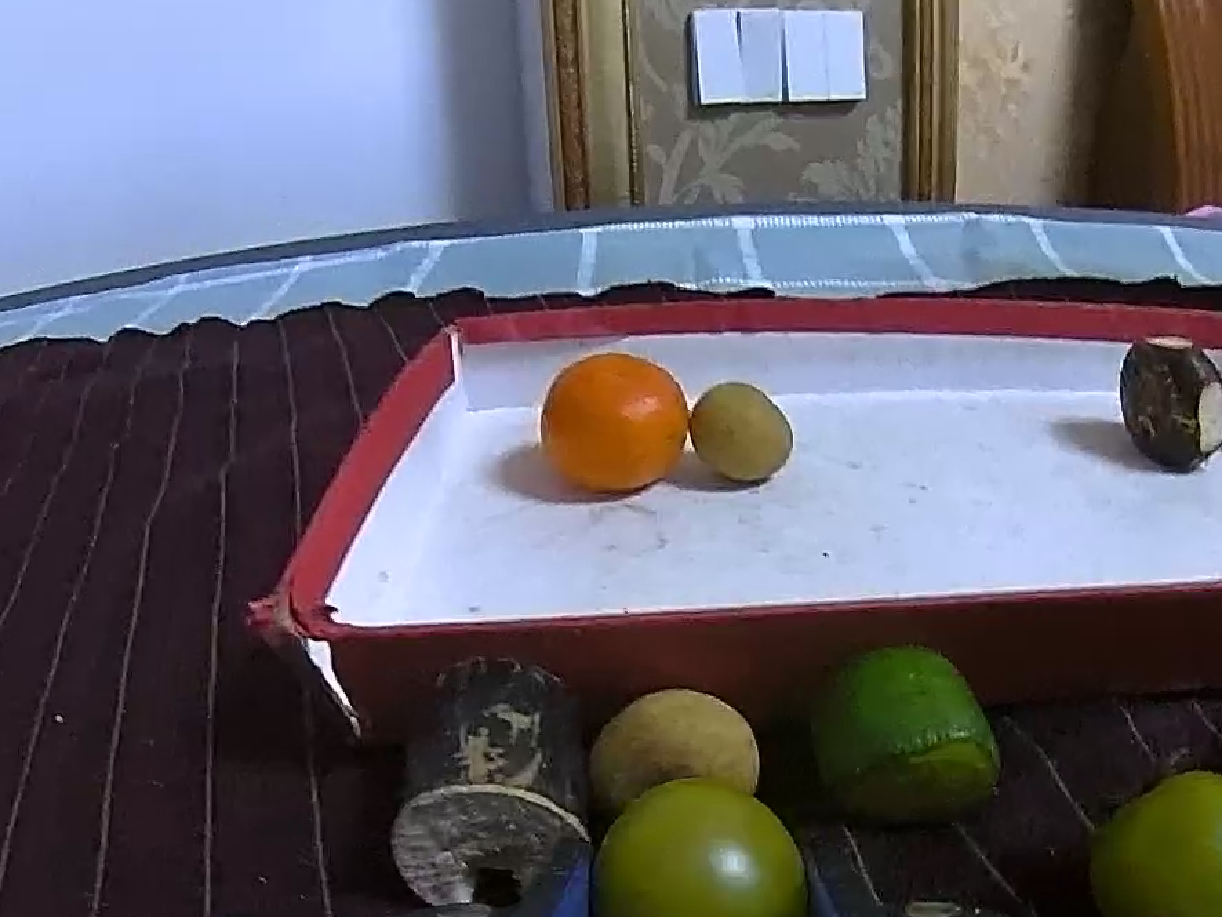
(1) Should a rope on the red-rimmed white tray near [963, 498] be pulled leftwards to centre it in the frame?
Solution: Yes
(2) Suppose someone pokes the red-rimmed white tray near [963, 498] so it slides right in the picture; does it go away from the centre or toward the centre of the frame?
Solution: Away from the centre
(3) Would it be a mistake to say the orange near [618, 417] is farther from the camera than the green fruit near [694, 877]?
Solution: No
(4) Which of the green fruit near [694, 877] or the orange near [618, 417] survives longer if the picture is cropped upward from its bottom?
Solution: The orange
